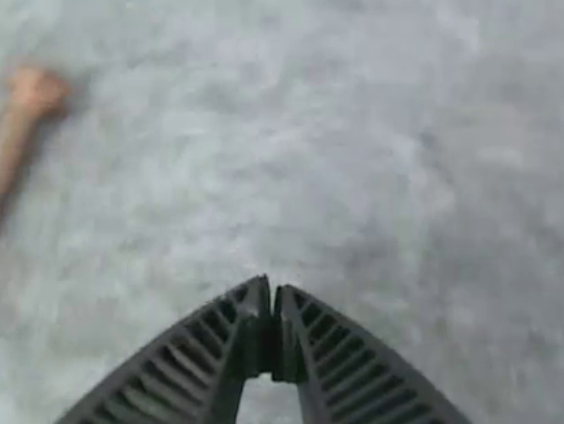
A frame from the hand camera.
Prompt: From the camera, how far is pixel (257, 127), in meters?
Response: 0.179 m

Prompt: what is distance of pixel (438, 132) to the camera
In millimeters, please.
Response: 172 mm

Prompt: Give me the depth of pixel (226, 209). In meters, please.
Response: 0.173 m

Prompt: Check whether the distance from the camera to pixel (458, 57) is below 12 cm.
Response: No

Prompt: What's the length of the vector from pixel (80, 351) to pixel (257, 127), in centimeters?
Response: 7.7 cm

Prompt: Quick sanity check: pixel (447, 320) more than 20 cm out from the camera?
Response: No

